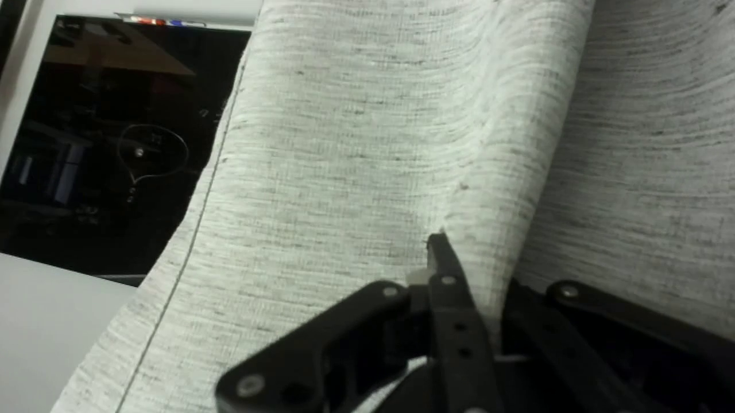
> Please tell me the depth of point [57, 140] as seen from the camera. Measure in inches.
Approx. 62.8 inches
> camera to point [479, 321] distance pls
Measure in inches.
Approx. 3.9 inches
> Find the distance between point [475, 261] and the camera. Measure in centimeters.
Approx. 13.1 centimeters
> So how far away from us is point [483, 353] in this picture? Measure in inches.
Approx. 3.5 inches
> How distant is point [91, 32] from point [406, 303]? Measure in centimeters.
Approx. 205.1 centimeters
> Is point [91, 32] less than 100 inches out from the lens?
Yep
